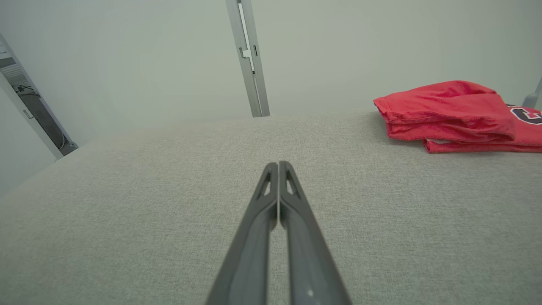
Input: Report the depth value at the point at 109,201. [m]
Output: Around 0.314 metres.
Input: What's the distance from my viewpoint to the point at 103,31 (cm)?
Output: Around 76.5 centimetres.
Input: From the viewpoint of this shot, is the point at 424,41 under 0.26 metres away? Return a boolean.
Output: False
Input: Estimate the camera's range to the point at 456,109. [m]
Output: Around 0.280 metres.
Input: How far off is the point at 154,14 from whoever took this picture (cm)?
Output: Around 71.1 centimetres.
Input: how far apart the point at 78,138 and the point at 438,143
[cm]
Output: Around 147.9 centimetres.
